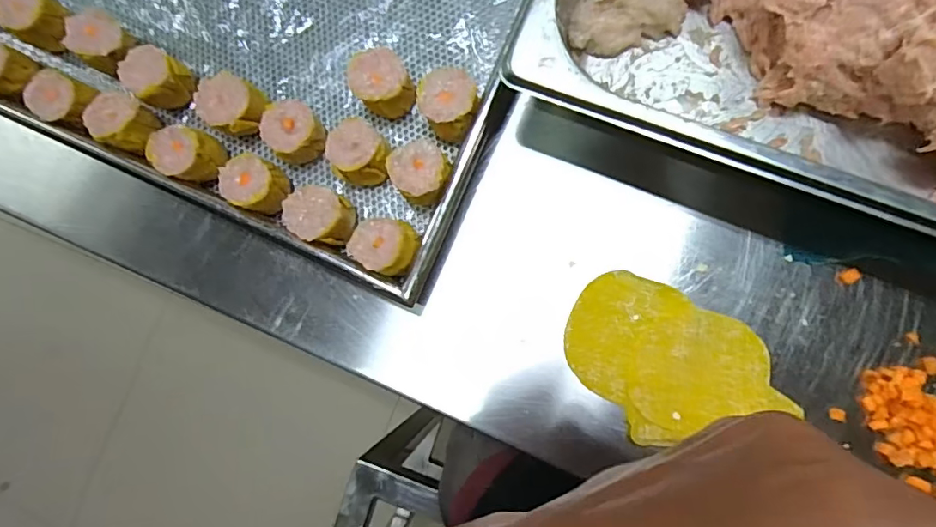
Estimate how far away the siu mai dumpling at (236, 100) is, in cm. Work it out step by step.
Endpoints: (194, 92), (260, 119)
Physical span ≈ 4.7 cm
Apparent span = √((260 - 194)² + (119 - 92)²) = 71 px
Focal length ≈ 530 px
Distance from the camera = focal length · physical span / apparent span = 530 · 4.7 / 71 = 35.1 cm
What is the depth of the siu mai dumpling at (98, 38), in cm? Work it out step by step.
Endpoints: (66, 18), (124, 56)
Physical span ≈ 4.8 cm
Apparent span = √((124 - 66)² + (56 - 18)²) = 69 px
Distance from the camera = focal length · physical span / apparent span = 530 · 4.8 / 69 = 36.9 cm
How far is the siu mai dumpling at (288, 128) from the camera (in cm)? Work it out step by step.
Endpoints: (259, 132), (326, 132)
Physical span ≈ 4.4 cm
Apparent span = 326 - 259 = 67 px
Distance from the camera = focal length · physical span / apparent span = 530 · 4.4 / 67 = 34.8 cm
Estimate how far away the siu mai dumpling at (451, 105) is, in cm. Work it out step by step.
Endpoints: (448, 66), (449, 143)
Physical span ≈ 4.9 cm
Apparent span = √((449 - 448)² + (143 - 66)²) = 77 px
Distance from the camera = focal length · physical span / apparent span = 530 · 4.9 / 77 = 33.7 cm
